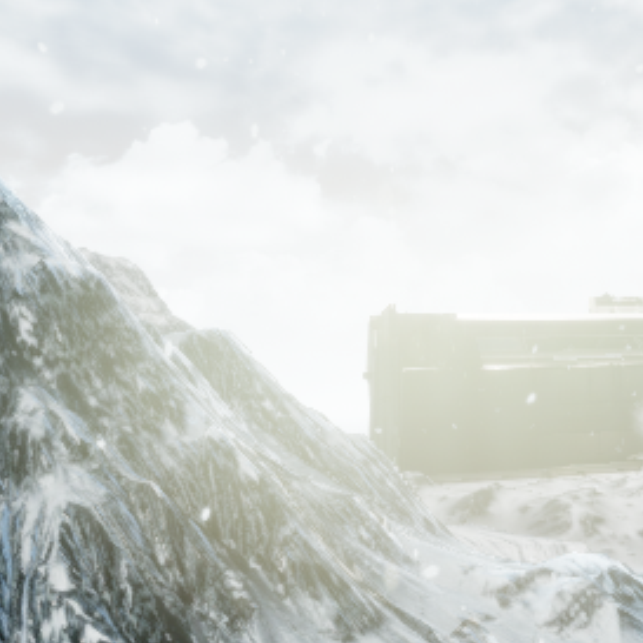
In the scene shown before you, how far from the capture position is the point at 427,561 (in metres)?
7.14

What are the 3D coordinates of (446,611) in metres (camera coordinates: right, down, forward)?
(1.08, 2.39, 6.27)

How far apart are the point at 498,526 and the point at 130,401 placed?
9935 mm

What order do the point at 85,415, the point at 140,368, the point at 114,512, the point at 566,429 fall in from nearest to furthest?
the point at 114,512, the point at 85,415, the point at 140,368, the point at 566,429

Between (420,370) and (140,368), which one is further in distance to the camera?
(420,370)

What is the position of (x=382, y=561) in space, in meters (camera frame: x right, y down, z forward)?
(0.60, 2.09, 6.73)

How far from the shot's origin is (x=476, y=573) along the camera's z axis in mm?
6902

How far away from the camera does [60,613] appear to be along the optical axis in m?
4.76

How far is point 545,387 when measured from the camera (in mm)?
19853

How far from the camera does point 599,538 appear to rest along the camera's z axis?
13.0m

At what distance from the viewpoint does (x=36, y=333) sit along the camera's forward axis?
6546 millimetres

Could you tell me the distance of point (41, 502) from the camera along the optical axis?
540cm

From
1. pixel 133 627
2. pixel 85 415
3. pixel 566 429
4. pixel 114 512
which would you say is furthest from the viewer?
pixel 566 429

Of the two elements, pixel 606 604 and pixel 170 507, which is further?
pixel 606 604

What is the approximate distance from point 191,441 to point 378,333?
65.1 feet

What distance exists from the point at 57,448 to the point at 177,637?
162cm

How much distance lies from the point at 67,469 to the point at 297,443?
3769mm

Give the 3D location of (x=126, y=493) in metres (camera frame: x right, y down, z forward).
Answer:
(-1.18, 1.11, 5.41)

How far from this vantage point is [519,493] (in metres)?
15.4

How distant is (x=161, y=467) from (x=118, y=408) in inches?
25.0

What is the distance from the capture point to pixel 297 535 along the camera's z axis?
543cm

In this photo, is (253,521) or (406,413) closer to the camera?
(253,521)

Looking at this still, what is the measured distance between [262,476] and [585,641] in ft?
9.70
